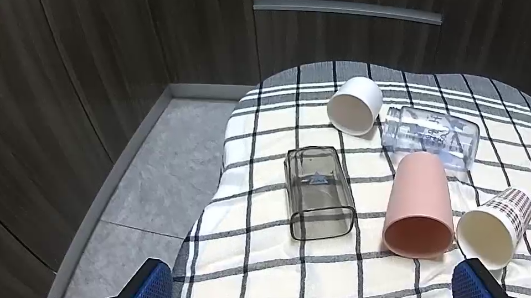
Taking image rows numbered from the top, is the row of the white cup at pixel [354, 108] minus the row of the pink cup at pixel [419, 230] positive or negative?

negative

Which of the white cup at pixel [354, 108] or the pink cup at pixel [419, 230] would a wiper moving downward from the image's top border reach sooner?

the white cup

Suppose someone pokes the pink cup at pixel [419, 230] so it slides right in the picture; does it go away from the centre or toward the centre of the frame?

away from the centre

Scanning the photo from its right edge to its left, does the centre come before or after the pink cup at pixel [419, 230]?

after

